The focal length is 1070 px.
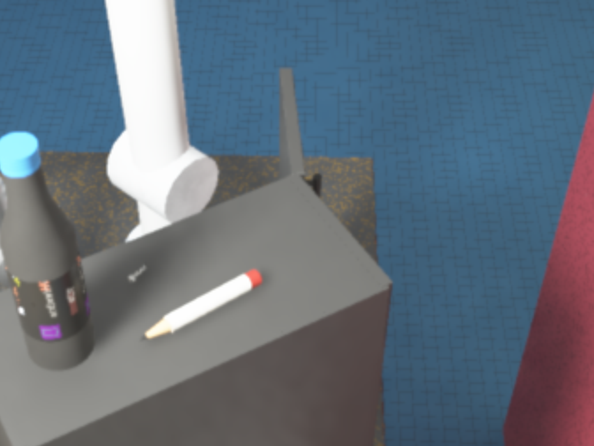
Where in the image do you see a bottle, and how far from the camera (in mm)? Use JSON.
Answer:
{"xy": [43, 261], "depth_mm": 808}

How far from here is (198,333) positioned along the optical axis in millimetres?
938

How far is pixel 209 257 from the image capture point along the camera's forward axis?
100.1 centimetres

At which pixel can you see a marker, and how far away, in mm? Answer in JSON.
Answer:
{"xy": [205, 305], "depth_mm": 943}

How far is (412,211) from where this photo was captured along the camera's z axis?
105.70 inches

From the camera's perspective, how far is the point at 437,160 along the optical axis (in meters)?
2.82

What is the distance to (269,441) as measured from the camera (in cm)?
104.5

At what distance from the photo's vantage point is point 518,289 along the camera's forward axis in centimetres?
251.2

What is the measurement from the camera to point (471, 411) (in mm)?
2273

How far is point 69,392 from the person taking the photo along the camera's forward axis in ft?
2.92
